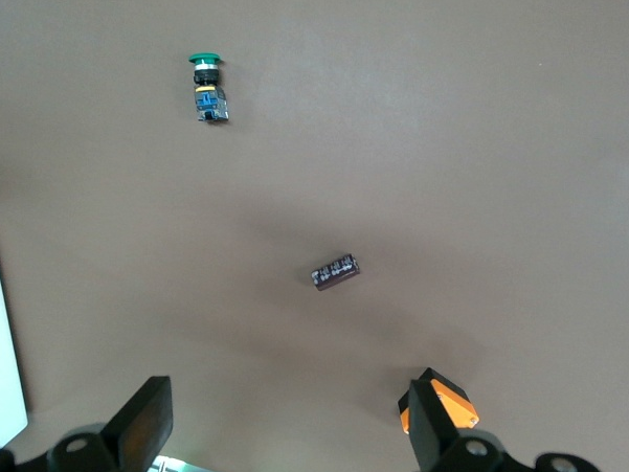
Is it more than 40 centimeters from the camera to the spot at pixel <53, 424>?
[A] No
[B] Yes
B
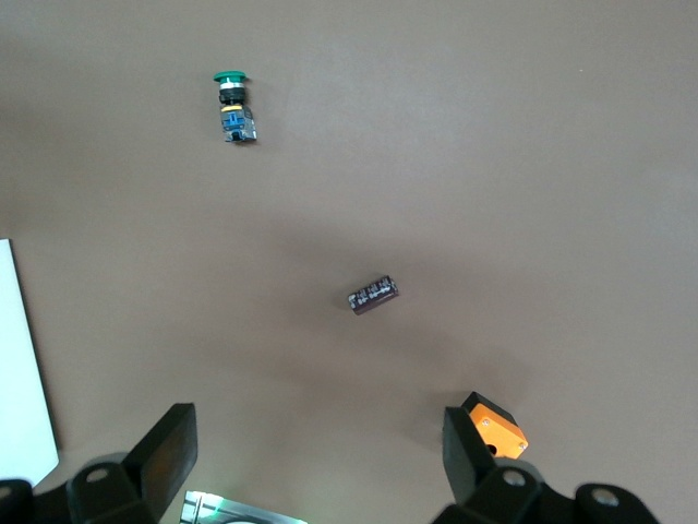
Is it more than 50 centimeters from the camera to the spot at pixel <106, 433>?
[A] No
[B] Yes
B
